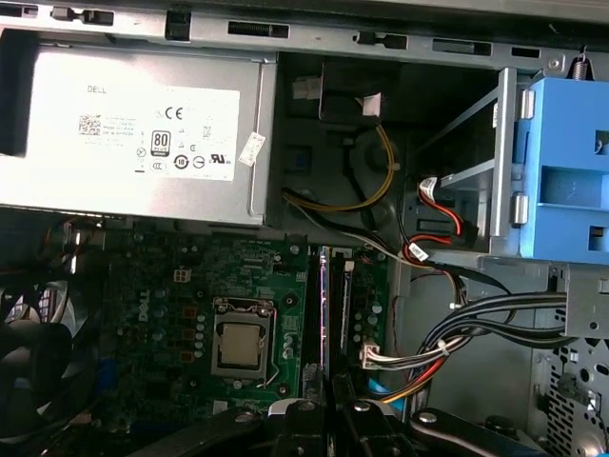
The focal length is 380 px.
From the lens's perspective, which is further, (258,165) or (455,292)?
(455,292)

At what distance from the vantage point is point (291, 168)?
328mm

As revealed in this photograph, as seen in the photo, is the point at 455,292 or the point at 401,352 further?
the point at 401,352

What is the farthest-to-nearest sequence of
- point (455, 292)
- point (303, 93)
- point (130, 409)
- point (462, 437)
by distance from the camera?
1. point (130, 409)
2. point (455, 292)
3. point (303, 93)
4. point (462, 437)

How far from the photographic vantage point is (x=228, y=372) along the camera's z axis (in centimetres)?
31.0

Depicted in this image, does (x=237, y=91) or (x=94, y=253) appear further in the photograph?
(x=94, y=253)

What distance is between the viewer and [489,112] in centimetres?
19.5

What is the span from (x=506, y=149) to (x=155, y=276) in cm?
27.0

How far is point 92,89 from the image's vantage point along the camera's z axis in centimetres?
17.5

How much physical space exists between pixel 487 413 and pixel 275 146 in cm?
31.2

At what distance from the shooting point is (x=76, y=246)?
0.915 ft

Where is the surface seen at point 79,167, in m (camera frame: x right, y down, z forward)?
(-0.105, -0.031, 0.175)

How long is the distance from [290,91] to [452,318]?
190mm

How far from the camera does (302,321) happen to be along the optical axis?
31.6 cm

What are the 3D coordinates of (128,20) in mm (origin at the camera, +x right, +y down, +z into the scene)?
(-78, -95, 166)

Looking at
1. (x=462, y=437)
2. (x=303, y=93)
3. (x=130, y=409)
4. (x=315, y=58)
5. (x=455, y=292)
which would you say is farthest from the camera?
(x=130, y=409)

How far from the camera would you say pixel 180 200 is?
0.575 feet

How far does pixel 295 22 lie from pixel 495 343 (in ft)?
1.032

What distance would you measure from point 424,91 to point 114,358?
309mm

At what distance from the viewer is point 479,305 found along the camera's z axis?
25.5 centimetres

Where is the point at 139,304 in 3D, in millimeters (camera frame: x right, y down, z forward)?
(-137, 59, 314)

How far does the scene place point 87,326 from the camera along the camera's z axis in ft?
0.847

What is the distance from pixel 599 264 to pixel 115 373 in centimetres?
33.9
